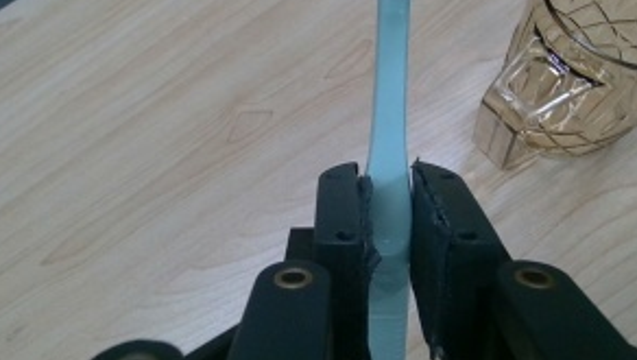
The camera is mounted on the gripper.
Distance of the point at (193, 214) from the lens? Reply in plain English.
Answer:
Roughly 10.7 inches from the viewpoint.
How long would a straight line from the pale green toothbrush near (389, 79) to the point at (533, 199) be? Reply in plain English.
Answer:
My estimate is 7.3 inches.
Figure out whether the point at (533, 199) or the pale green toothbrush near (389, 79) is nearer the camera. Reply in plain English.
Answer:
The pale green toothbrush near (389, 79).
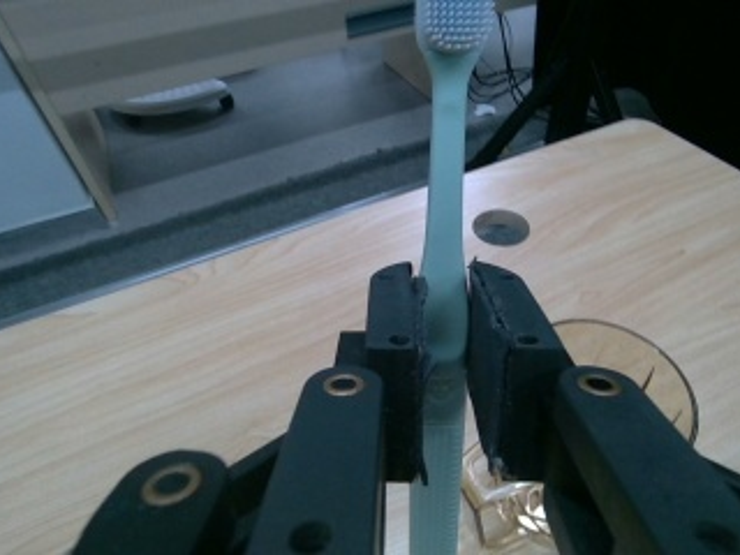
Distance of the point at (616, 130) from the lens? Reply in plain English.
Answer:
Roughly 21.1 inches from the viewpoint.
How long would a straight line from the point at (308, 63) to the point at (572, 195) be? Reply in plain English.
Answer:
My estimate is 79.2 inches.
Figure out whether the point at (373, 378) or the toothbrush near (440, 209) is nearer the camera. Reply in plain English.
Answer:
The point at (373, 378).
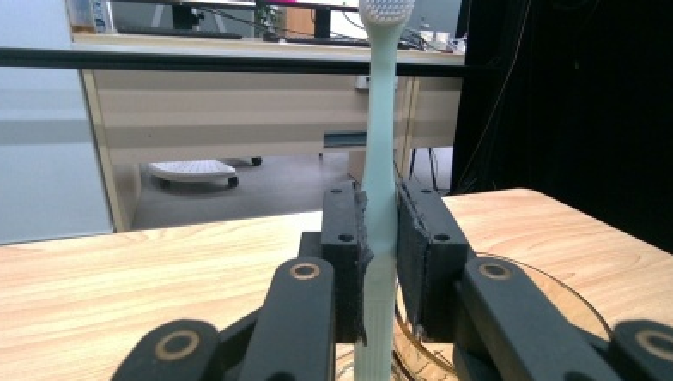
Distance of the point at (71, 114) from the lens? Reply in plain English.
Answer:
Roughly 48.0 inches from the viewpoint.
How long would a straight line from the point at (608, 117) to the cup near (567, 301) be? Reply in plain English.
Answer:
My estimate is 51.5 inches.
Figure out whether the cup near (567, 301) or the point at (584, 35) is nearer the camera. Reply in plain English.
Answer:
The cup near (567, 301).
